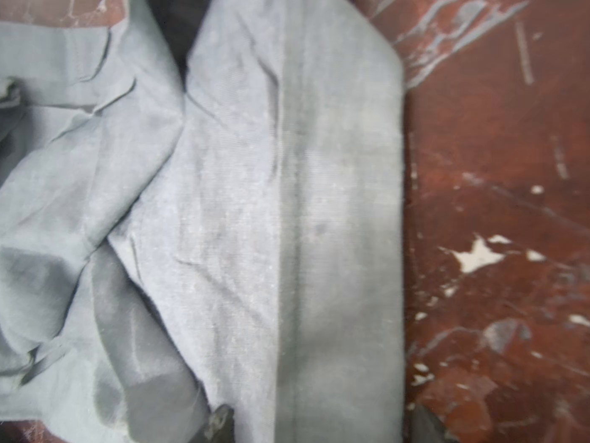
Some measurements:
image from the wrist: is it up or down to get on the cloth at 161,229
Use a full sentence. In the wrist camera image, pointing straight at the cloth at 161,229 requires the gripper to move up.
Left/right offset of the cloth at 161,229 with respect to the end effector? Use a full sentence. Seen from the wrist camera, the cloth at 161,229 is offset from the fingertips by 7.0 cm left.
what's the forward distance to the cloth at 161,229 from the fingertips along the gripper's axis
Use a full sentence. The remaining forward travel before the fingers are even with the cloth at 161,229 is 6.0 cm.
